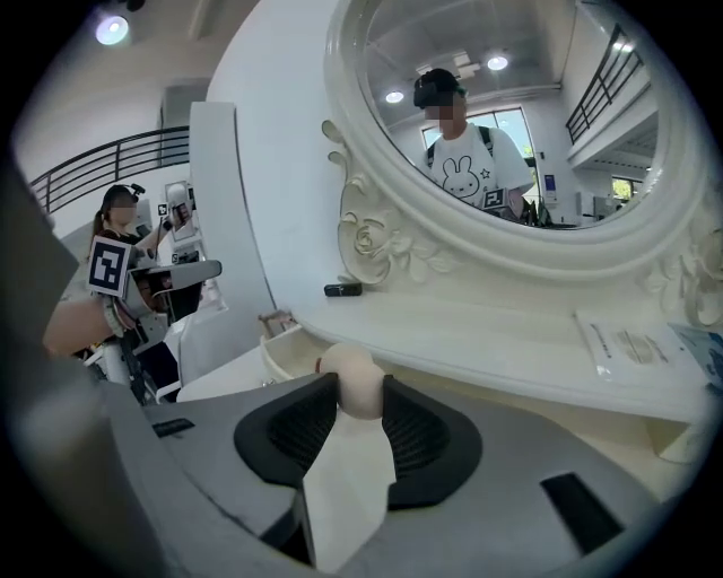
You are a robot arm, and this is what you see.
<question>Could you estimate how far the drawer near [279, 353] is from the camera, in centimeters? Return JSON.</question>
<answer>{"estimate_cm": 26.4}</answer>
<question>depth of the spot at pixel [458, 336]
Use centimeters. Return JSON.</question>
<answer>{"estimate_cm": 15.7}</answer>
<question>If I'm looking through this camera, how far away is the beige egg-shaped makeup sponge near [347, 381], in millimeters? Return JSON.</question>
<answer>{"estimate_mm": 97}</answer>
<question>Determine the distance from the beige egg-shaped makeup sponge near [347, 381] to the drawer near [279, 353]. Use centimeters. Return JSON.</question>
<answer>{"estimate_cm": 22.0}</answer>
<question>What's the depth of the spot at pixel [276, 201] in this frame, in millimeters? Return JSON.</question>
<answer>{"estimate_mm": 524}</answer>
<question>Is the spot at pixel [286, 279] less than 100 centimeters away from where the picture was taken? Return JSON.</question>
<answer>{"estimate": true}</answer>
